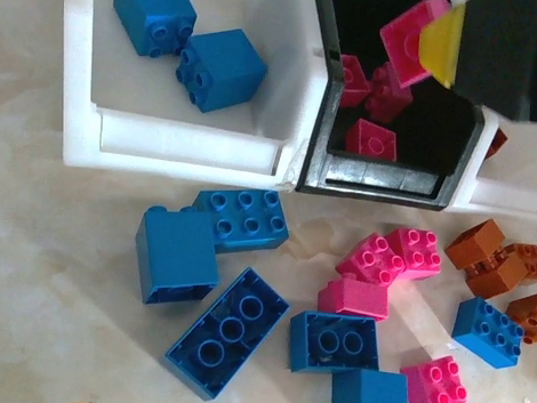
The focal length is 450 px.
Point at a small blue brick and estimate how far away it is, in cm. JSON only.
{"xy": [174, 242], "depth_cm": 21.6}
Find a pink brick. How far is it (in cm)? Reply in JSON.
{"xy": [438, 391], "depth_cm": 28.1}
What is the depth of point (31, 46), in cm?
24.6
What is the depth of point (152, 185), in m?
0.254
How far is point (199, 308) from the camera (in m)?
0.244
